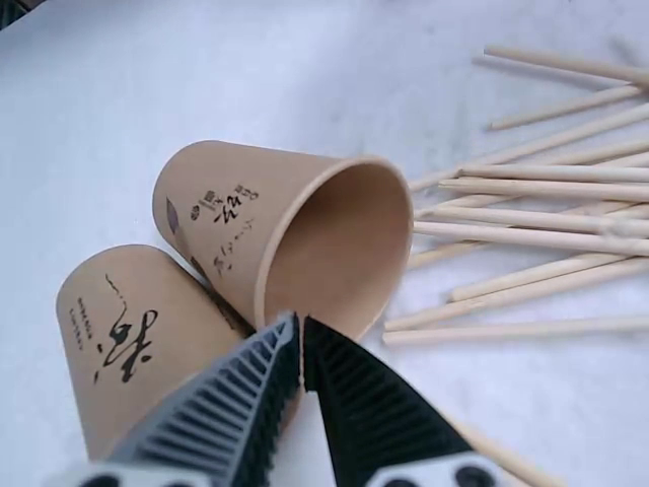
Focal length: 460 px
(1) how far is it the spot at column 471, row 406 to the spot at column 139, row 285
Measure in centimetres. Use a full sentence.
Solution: As the crow flies, the spot at column 471, row 406 to the spot at column 139, row 285 is 12.6 cm.
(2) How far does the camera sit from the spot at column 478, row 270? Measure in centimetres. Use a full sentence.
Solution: The z-distance from the camera to the spot at column 478, row 270 is 18.4 cm.
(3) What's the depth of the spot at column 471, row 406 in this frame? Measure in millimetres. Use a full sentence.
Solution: Looking through the camera, the spot at column 471, row 406 is about 167 mm away.
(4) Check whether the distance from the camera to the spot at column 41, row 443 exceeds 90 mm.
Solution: Yes
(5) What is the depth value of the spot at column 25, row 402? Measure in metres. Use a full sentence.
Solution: The spot at column 25, row 402 has a depth from the camera of 0.238 m.
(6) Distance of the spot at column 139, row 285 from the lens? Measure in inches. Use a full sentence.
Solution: In camera coordinates, the spot at column 139, row 285 has a depth of 6.3 in.
